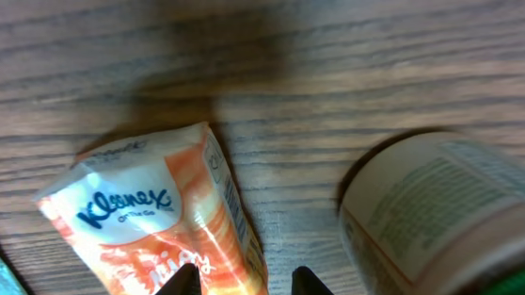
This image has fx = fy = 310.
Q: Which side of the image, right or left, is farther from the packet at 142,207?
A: Right
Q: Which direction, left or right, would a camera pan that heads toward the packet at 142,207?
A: Left
